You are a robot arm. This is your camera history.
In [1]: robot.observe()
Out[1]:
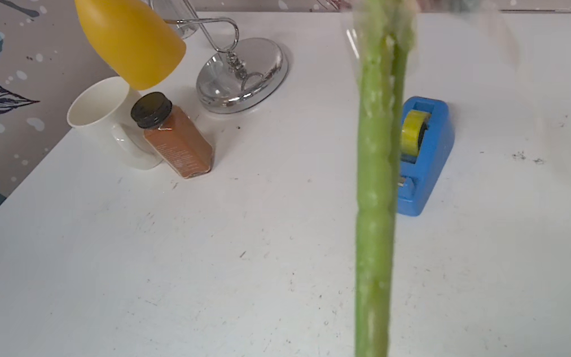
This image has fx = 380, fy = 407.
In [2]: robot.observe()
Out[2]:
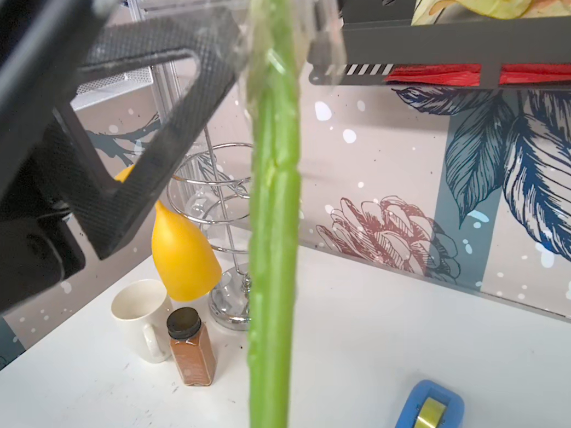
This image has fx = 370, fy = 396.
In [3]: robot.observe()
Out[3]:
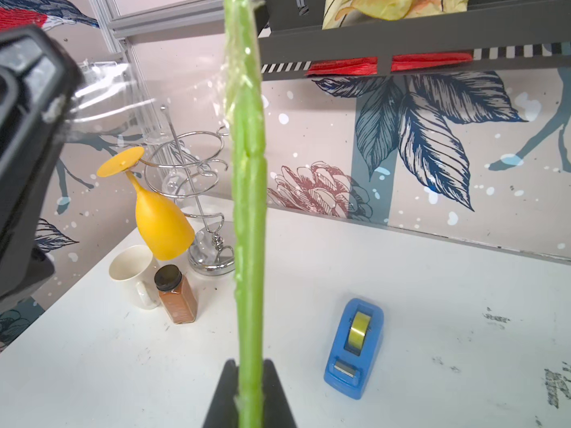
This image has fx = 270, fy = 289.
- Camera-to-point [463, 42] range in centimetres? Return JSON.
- {"result_cm": 30.8}
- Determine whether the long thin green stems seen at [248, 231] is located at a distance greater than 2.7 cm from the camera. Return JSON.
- {"result": true}
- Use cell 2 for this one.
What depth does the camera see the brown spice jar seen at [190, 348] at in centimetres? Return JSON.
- {"result_cm": 45.1}
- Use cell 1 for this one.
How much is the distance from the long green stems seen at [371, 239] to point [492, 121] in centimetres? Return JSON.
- {"result_cm": 40.7}
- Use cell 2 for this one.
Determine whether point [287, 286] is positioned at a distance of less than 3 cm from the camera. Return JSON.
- {"result": false}
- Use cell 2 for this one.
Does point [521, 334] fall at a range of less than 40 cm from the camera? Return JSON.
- {"result": false}
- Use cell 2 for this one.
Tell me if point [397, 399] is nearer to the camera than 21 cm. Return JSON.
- {"result": false}
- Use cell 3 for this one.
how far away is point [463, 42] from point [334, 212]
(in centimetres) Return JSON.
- {"result_cm": 42.5}
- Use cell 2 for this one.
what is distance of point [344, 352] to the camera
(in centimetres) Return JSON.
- {"result_cm": 52.2}
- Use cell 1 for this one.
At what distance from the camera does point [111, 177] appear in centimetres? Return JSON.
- {"result_cm": 60.8}
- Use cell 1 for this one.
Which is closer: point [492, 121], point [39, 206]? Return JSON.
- {"result": "point [492, 121]"}
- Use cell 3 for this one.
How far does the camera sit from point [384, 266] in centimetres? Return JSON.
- {"result_cm": 54.4}
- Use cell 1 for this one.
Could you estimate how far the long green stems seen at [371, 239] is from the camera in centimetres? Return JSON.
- {"result_cm": 7.0}
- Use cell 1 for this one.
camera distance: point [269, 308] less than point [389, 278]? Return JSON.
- {"result": false}
